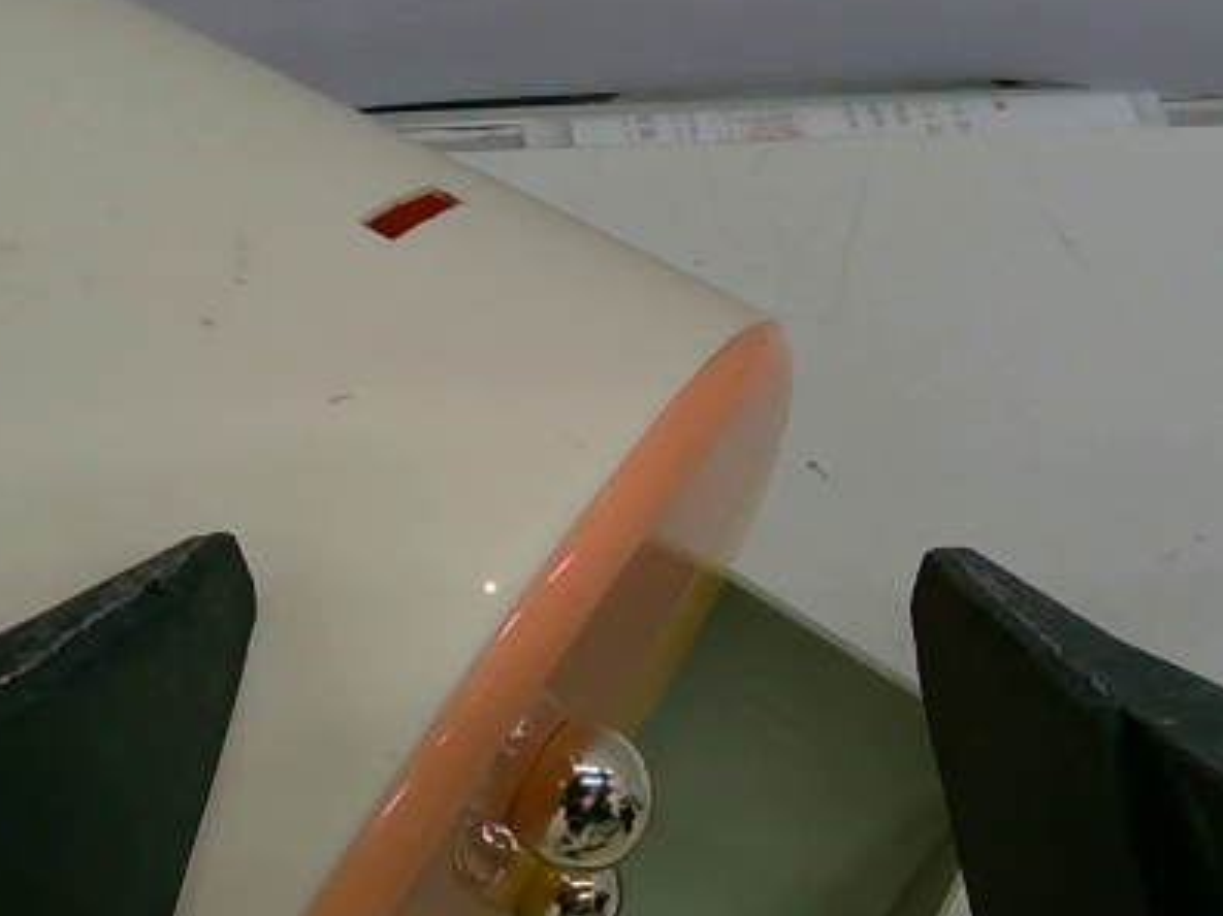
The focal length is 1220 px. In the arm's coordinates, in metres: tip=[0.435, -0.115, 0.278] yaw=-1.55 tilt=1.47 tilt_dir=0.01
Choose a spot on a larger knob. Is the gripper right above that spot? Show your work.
Larger knob: at (577, 812)
Where the gripper would land: (571, 599)
Offset right in the image ≈ 0.005 m
Offset up in the image ≈ -0.015 m
Image right, in the arm's axes = (cos(yaw), sin(yaw)) = (cos(-1.55), sin(-1.55)) = (0.021, -1.000)
Image up, in the arm's axes = (-sin(yaw), cos(yaw)) = (1.000, 0.021)
Move = offset right × image right + offset up × image up = 0.005 × (0.021, -1.000) + (-0.015) × (1.000, 0.021) = (-0.015, -0.005) m
New position = tip + move = (0.435, -0.115) + (-0.015, -0.005) = (0.420, -0.120) m
Distance to move = √((-0.015)² + (-0.005)²) = 0.016 m
Lined up (within 0.02 m)? 0.016 < 0.02, so yes
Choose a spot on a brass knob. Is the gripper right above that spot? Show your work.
Brass knob: at (565, 911)
Where the gripper would land: (571, 599)
Offset right in the image ≈ 0.009 m
Offset up in the image ≈ -0.014 m
Image right, in the arm's axes = (cos(yaw), sin(yaw)) = (cos(-1.55), sin(-1.55)) = (0.021, -1.000)
Image up, in the arm's axes = (-sin(yaw), cos(yaw)) = (1.000, 0.021)
Move = offset right × image right + offset up × image up = 0.009 × (0.021, -1.000) + (-0.014) × (1.000, 0.021) = (-0.014, -0.009) m
New position = tip + move = (0.435, -0.115) + (-0.014, -0.009) = (0.421, -0.124) m
Distance to move = √((-0.014)² + (-0.009)²) = 0.017 m
Lined up (within 0.02 m)? 0.017 < 0.02, so yes
